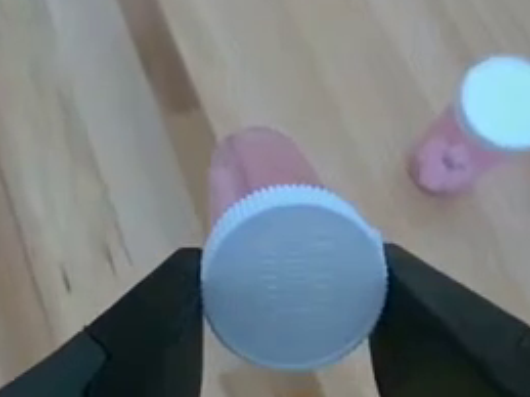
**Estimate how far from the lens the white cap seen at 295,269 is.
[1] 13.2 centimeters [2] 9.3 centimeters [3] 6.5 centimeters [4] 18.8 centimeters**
2

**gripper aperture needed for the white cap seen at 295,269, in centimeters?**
2.6 centimeters.

